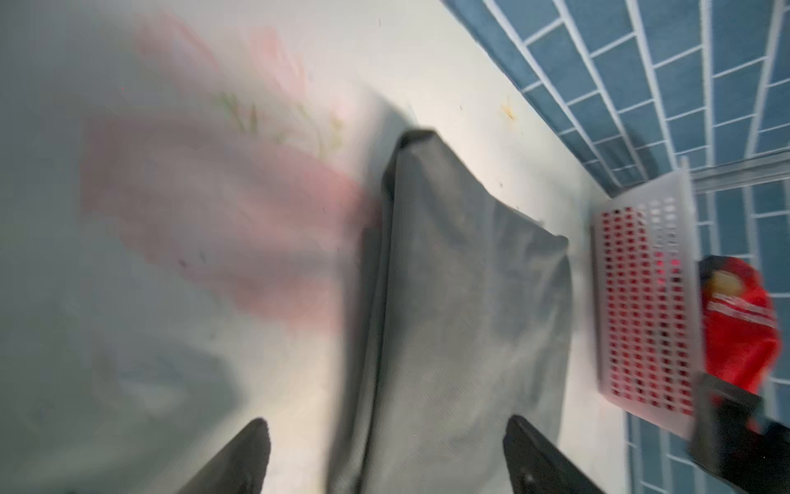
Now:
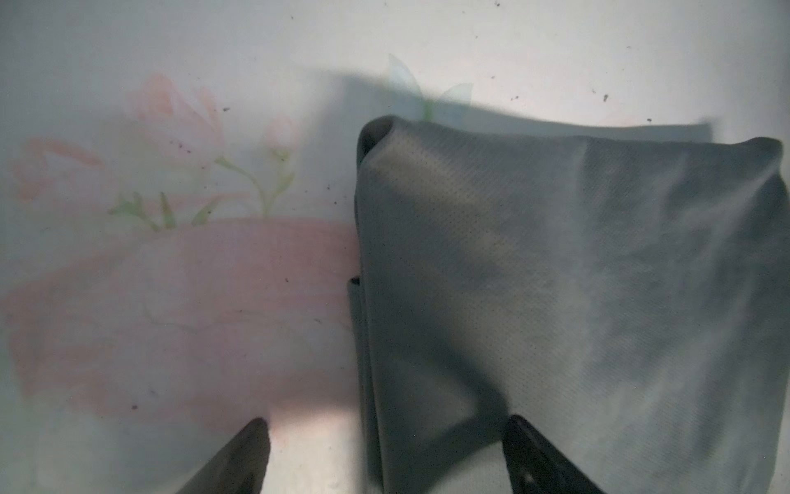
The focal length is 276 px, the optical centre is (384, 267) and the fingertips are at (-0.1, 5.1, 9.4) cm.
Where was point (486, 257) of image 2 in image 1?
[460, 231]
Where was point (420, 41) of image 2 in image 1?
[423, 103]
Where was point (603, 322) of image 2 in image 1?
[499, 303]
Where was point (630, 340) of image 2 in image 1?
[510, 318]
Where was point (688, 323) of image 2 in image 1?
[532, 320]
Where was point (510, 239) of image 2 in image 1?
[471, 225]
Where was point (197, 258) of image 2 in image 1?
[267, 165]
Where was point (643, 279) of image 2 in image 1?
[515, 287]
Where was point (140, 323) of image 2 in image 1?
[209, 195]
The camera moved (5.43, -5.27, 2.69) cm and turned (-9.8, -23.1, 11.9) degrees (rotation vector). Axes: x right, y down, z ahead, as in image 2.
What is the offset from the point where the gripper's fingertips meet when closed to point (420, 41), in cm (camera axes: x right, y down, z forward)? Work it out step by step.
In image 1: (423, 103)
Lens distortion: small
With the camera's turn undone = (423, 103) rotated by (9.8, 23.1, -11.9) degrees = (512, -18)
Disparity in x = 512 - 420 = 92 px
Pixels from centre = 512 - 384 = 128 px
Depth = (focal length * move right - pixels from centre * move ahead) / disparity = (276 * 5.43 - 128 * 2.69) / 92 = (1498.68 - 344.32) / 92 = 1154.36 / 92 = 12.5 cm
Right of the camera ≈ 1.6 cm
Down from the camera ≈ -9.6 cm
Offset = (right, down, depth) - fingertips = (1.6, -9.6, 12.5) - (-0.1, 5.1, 9.4) = (1.7, -14.7, 3.1) cm
Is that point where the fingertips would close? no
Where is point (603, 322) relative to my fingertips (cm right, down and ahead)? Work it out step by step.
In image 1: (499, 303)
Lens distortion: small
With the camera's turn undone = (499, 303) rotated by (9.8, 23.1, -11.9) degrees = (668, 212)
Disparity in y = 212 - 322 = -110 px
Pixels from centre = 212 - 267 = -55 px
Depth = (focal length * move down - pixels from centre * move ahead) / disparity = (276 * (-5.27) - (-55) * 2.69) / (-110) = (-1454.52 - (-147.95)) / (-110) = -1306.57 / (-110) = 11.9 cm
Right of the camera ≈ 9.5 cm
Down from the camera ≈ 2.2 cm
Offset = (right, down, depth) - fingertips = (9.5, 2.2, 11.9) - (-0.1, 5.1, 9.4) = (9.6, -2.9, 2.5) cm
Is that point where the fingertips would close? no
